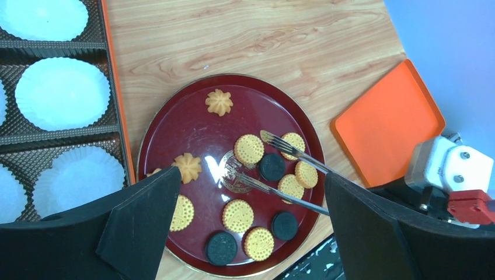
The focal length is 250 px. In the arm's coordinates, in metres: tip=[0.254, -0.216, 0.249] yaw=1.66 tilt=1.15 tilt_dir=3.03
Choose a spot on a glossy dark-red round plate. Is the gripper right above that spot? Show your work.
Glossy dark-red round plate: at (192, 125)
Spot straight below the gripper: (185, 189)
Gap right in the picture ≈ 0.002 m
Gap up in the picture ≈ 0.093 m
Picture right, in the arm's axes = (cos(yaw), sin(yaw)) = (cos(1.66), sin(1.66)) = (-0.089, 0.996)
Picture up, in the arm's axes = (-sin(yaw), cos(yaw)) = (-0.996, -0.089)
Move = gap right × picture right + gap up × picture up = 0.002 × (-0.089, 0.996) + 0.093 × (-0.996, -0.089) = (-0.093, -0.006) m
New position = tip + move = (0.254, -0.216) + (-0.093, -0.006) = (0.161, -0.222) m
Length of the move = √((-0.093)² + (-0.006)²) = 0.093 m
Lined up (within 0.02 m)? 0.093 ≥ 0.02, so no
